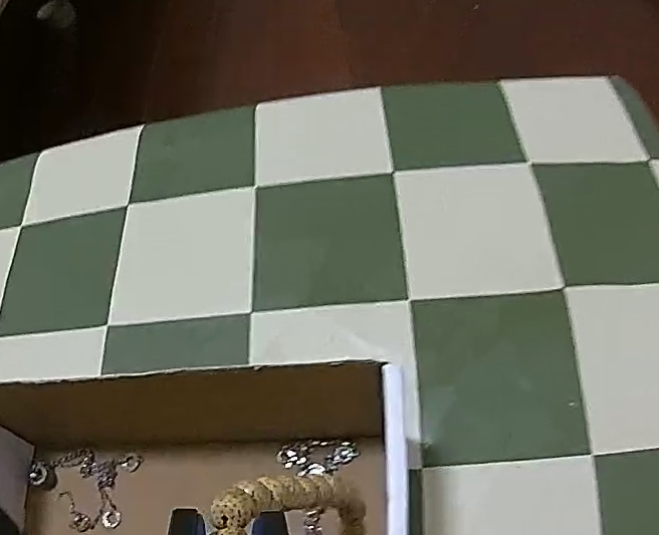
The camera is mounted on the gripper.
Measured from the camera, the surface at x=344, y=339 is 29 cm away.
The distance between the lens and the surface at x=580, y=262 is 29 cm.
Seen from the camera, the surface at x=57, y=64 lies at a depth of 124 cm.
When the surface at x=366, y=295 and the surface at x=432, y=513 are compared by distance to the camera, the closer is the surface at x=432, y=513.
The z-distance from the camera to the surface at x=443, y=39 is 110 cm.
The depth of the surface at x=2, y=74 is 126 cm.
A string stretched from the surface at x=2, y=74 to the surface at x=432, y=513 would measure 141 cm.
